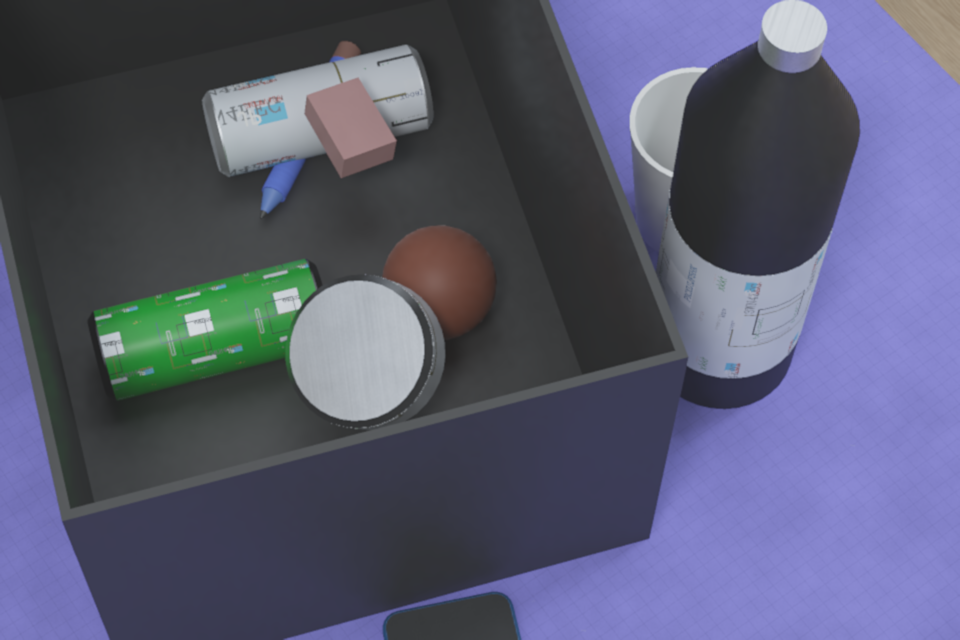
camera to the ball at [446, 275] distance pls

119.2 cm

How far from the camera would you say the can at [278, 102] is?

126.1 cm

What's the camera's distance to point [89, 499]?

114.5 cm

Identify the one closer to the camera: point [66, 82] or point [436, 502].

point [436, 502]

